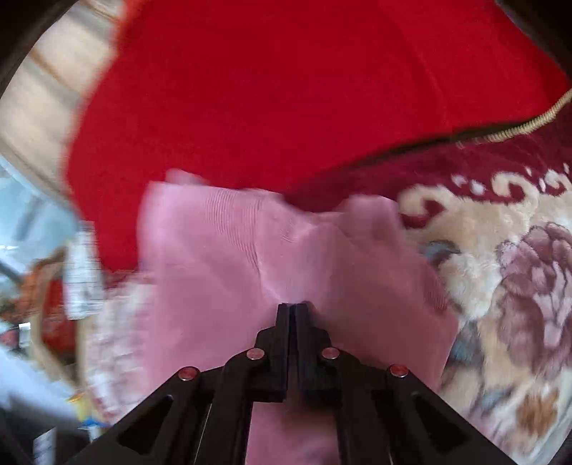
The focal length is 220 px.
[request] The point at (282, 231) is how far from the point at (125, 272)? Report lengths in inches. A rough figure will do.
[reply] It comes to 24 in.
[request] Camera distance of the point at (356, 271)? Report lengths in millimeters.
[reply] Maybe 126 mm.
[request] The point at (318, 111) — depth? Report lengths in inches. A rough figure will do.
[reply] The depth is 9 in.
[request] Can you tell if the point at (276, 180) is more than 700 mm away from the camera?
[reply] No.
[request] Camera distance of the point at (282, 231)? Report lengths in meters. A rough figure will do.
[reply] The point at (282, 231) sits about 0.15 m away.
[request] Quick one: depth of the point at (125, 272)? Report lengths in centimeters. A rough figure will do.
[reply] Its depth is about 52 cm.
